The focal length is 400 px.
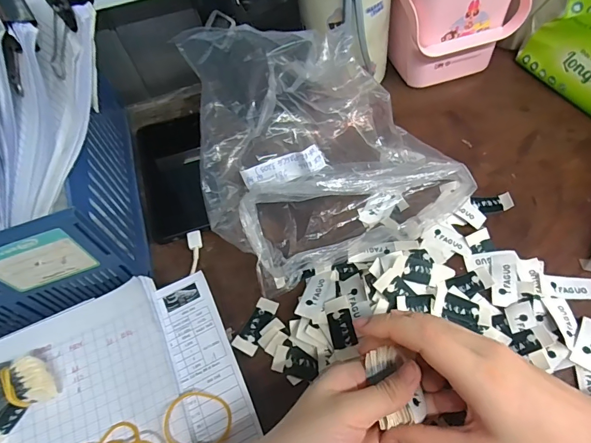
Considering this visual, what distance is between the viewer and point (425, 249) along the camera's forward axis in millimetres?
346

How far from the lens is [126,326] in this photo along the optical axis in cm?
31.4

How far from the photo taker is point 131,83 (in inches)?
20.36

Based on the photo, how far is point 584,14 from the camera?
38.5 centimetres

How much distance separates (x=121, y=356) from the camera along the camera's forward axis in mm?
304

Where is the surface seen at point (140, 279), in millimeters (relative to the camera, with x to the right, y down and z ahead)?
(-120, 45, 320)

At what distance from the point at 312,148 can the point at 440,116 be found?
0.170 metres

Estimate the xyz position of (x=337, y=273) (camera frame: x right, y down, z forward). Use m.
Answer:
(0.037, 0.045, 0.343)

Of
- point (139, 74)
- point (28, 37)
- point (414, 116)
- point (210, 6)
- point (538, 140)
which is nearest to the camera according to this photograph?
point (28, 37)

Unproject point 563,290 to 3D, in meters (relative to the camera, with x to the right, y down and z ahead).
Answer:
(0.220, 0.057, 0.317)

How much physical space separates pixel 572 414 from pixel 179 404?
0.246m

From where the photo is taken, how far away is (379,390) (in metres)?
0.238

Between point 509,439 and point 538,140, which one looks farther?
point 538,140

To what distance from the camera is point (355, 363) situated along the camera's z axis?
0.267 metres

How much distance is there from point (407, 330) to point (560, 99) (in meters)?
0.365

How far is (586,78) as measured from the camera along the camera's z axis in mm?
395

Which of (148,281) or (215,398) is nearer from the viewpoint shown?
(215,398)

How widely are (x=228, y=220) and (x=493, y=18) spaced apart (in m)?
0.346

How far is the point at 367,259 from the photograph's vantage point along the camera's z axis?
35.2 centimetres

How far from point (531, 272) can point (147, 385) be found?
12.36 inches

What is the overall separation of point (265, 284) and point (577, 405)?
227mm

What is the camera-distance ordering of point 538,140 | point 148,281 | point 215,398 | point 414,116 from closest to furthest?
point 215,398 → point 148,281 → point 538,140 → point 414,116

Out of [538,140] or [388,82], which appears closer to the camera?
[538,140]
